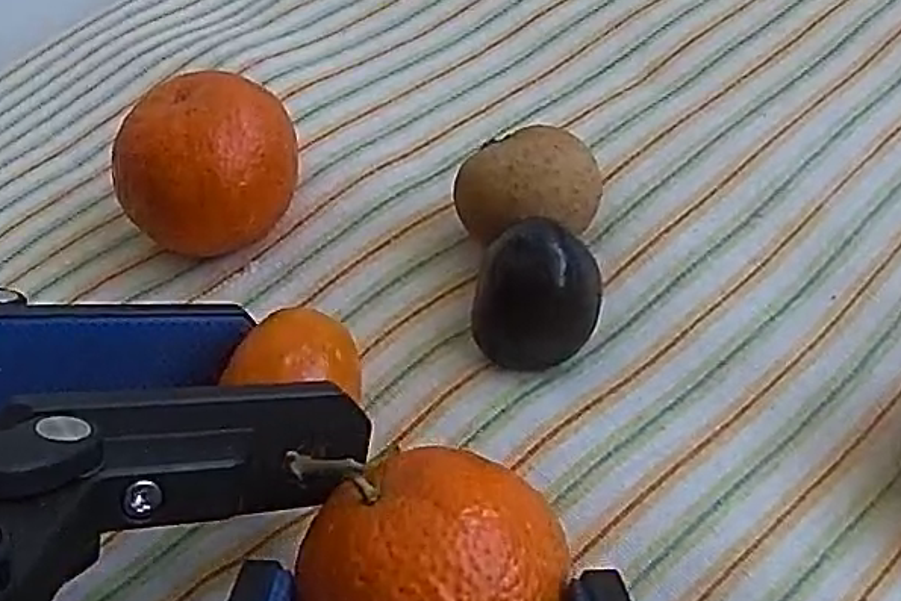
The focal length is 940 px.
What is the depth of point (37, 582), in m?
0.09
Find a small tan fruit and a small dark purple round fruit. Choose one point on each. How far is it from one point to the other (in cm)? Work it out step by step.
Small tan fruit: at (527, 176), depth ≈ 17.0 cm
Small dark purple round fruit: at (535, 306), depth ≈ 15.7 cm
Difference in the image plane ≈ 2.5 cm
Depth difference = 17.0 − 15.7 = 1.3 cm
Total distance = √(difference in the image plane² + depth difference²) = √(2.5² + 1.3²) = 2.8 cm
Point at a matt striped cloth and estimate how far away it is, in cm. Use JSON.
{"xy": [871, 100], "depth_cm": 19.6}
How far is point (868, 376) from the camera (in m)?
0.15
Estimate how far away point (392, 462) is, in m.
0.12
